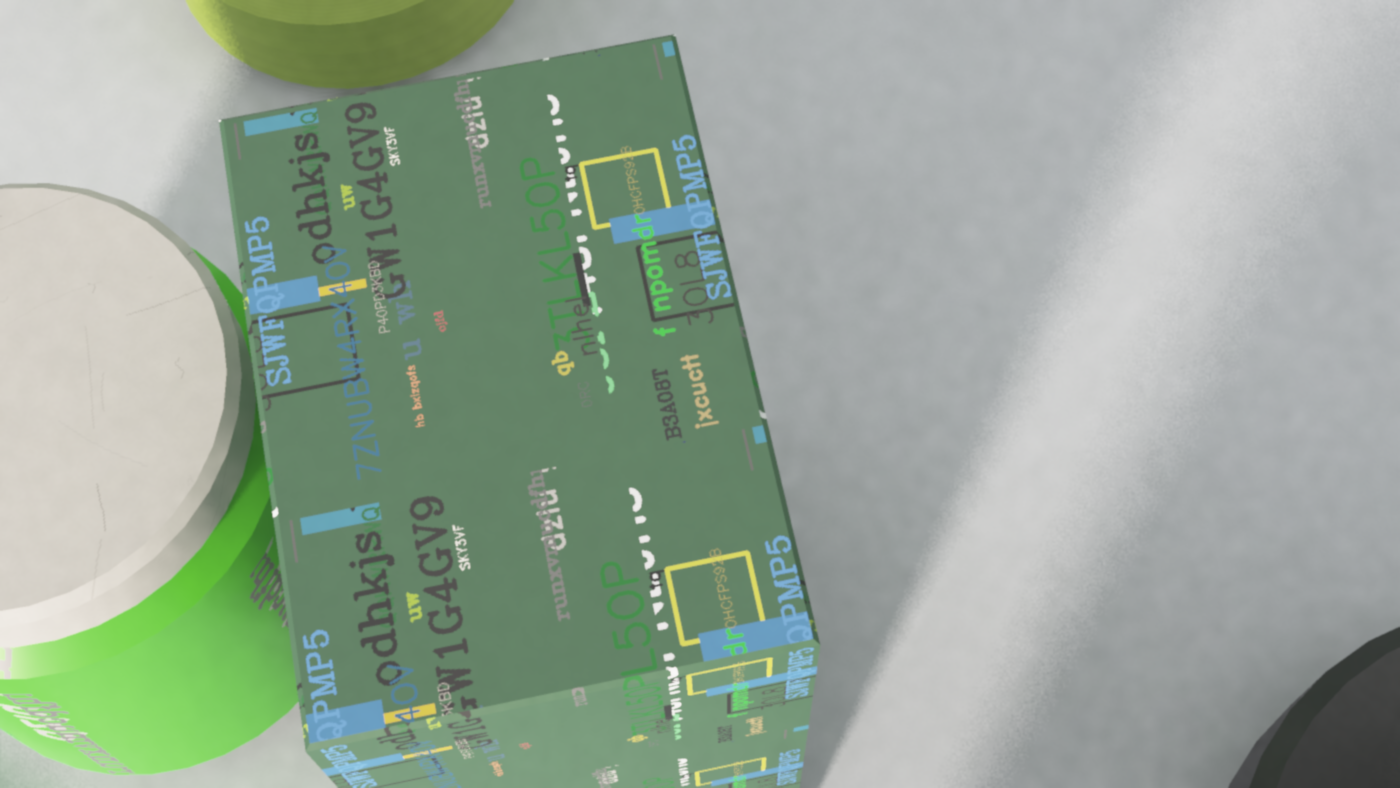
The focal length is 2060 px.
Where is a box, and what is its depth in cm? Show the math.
Location: (518, 436)
Endpoints: (268, 475), (763, 407)
Apparent span = √((763 − 268)² + (475 − 407)²) = 500 px
Real span ≈ 6.7 cm
Depth = focal length × real span ÷ apparent span = 2060 × 6.7 ÷ 500 = 27.6 cm
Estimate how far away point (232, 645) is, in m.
0.37
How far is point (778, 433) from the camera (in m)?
0.44
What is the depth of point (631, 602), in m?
0.27
